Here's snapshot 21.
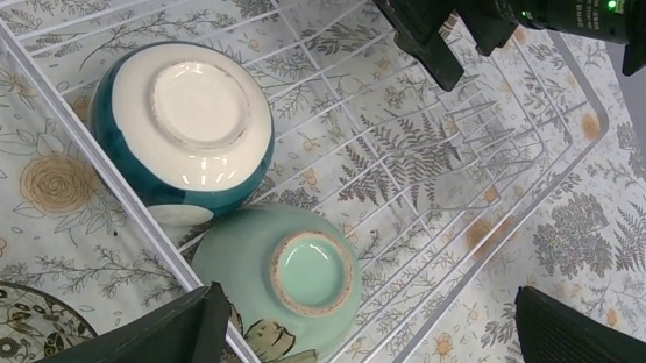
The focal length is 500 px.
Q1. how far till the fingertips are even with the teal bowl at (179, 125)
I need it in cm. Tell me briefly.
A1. Around 14.0 cm to go.

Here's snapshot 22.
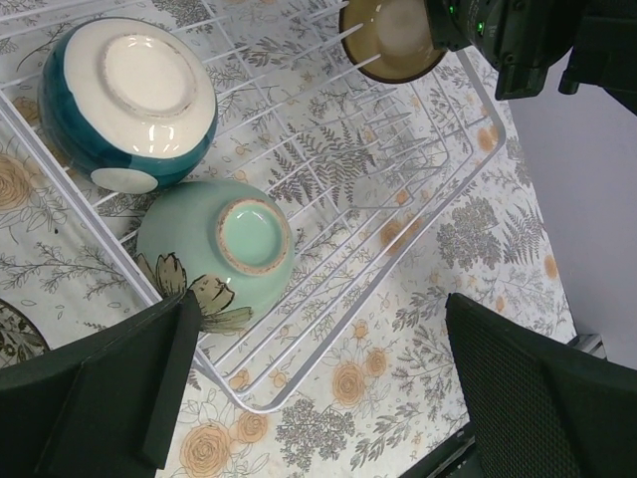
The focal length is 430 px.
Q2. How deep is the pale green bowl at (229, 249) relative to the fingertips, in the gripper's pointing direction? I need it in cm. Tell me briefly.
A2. 9.3 cm from the fingertips.

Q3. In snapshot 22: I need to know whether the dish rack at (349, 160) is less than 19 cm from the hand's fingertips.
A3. nope

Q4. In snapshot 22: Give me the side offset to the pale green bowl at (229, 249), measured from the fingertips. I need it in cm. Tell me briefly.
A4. Approximately 6.0 cm to the left.

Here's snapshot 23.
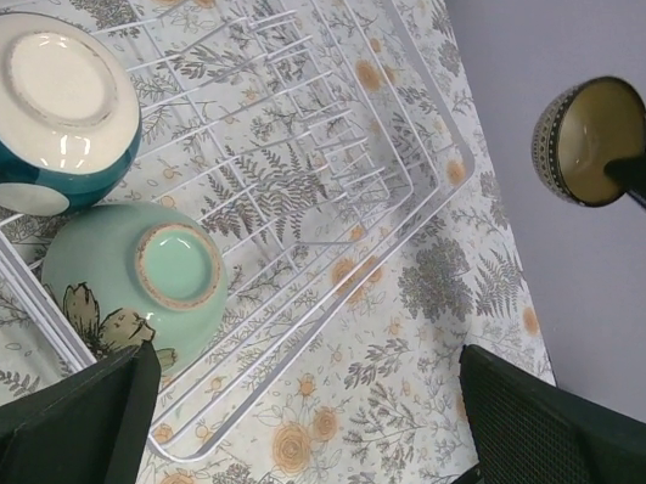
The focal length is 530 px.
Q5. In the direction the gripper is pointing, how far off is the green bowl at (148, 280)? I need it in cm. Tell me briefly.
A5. Around 10.7 cm forward.

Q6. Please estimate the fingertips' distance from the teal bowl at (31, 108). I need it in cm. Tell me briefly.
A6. Around 21.2 cm, I'd say.

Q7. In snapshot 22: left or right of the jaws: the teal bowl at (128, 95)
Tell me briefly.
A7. Left for the teal bowl at (128, 95).

